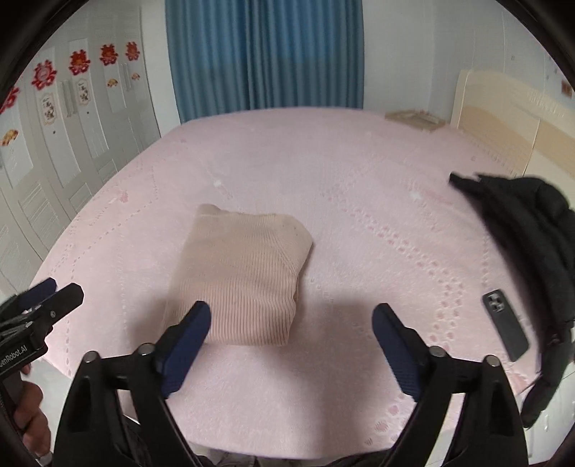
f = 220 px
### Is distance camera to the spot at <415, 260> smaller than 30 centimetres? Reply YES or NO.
NO.

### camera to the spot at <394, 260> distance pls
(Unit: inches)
Relative to the camera, the spot at <394, 260> sits at a depth of 14.3 inches.

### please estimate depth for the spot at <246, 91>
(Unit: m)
Seen from the camera, the spot at <246, 91> lies at a depth of 1.691 metres.

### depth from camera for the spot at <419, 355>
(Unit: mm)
The z-distance from the camera to the spot at <419, 355> is 68 millimetres.

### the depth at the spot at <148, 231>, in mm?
The z-distance from the camera to the spot at <148, 231> is 456 millimetres.

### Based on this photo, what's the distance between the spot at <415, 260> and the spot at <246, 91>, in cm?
The segment joining the spot at <415, 260> and the spot at <246, 91> has a length of 209.4 centimetres.

